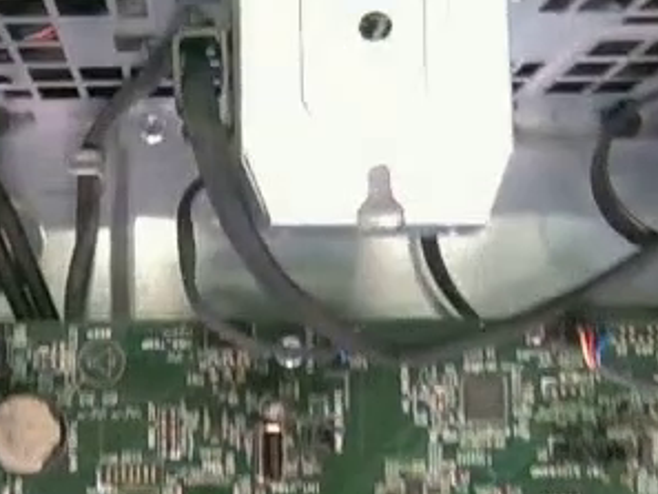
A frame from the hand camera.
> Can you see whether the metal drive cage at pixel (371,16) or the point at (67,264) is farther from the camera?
The point at (67,264).
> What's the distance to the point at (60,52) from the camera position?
Around 0.212 m.
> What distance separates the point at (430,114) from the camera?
Around 0.165 m.
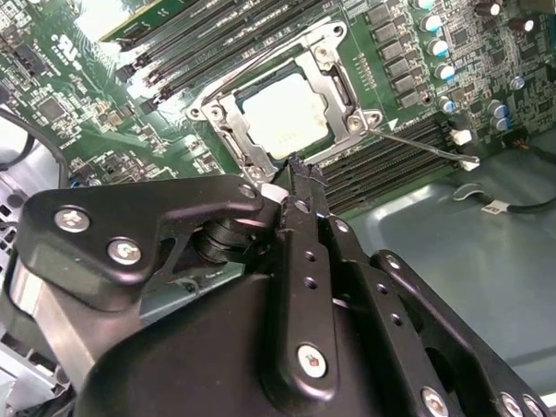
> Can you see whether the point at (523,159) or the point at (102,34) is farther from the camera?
The point at (523,159).
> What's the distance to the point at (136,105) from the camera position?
Around 0.215 m.
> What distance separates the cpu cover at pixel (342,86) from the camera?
Around 0.208 m.
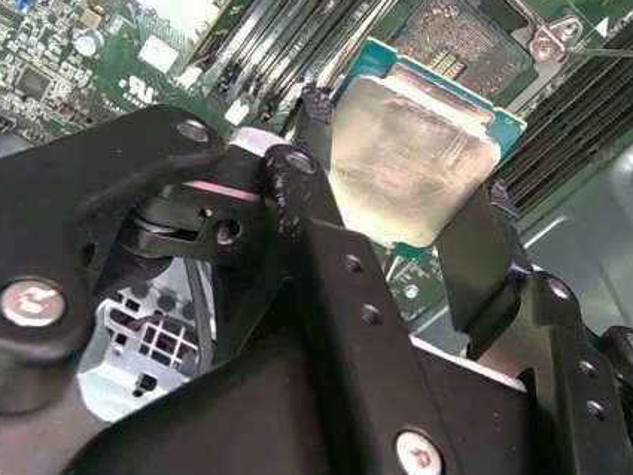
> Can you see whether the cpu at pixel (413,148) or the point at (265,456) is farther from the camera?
The cpu at pixel (413,148).
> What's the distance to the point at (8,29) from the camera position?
Around 0.242 m.
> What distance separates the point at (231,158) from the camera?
Around 0.115 m.
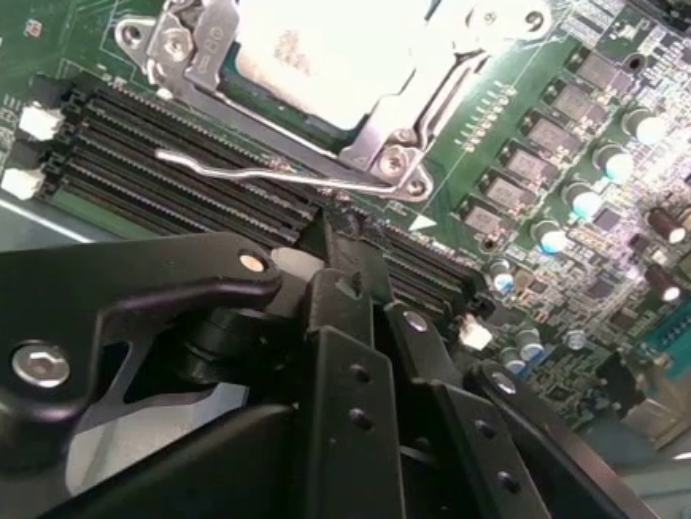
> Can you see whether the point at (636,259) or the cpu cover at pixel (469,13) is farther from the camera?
The point at (636,259).
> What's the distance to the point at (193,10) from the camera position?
Around 0.164 m.
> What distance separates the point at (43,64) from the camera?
Around 0.175 m.
